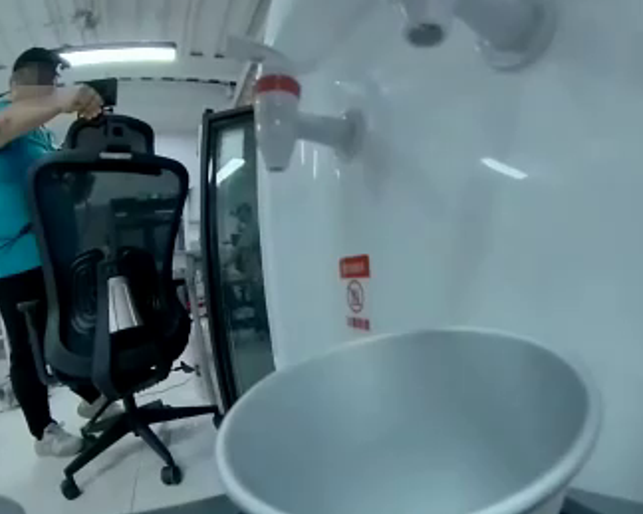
Operator: What distance is there between the red tap at pixel <286, 108> and the point at <241, 378>, in cm?
Robot: ~78.2 cm.
Operator: Estimate depth: the point at <217, 199>. Measure in cm.
Robot: ~83.3 cm.
Operator: Please give distance of the point at <197, 485> from the point at <217, 199>. Measure in cm.
Robot: ~84.1 cm.
Operator: Now find how far the point at <193, 147> is from the point at <278, 266>. Measure in cm.
Robot: ~379.6 cm.
Operator: How far into the scene is the point at <155, 306>, counting from the camera, in cm?
Robot: ~97.2 cm.
Operator: Would you say the point at <260, 286> is behind the red tap at pixel <286, 108>, depth-wise, from the camera's view? Write 1 for yes and 0 for no.
Robot: 1
Operator: What depth does the camera see the point at <193, 147> at, in cm?
Robot: ~353.3 cm.
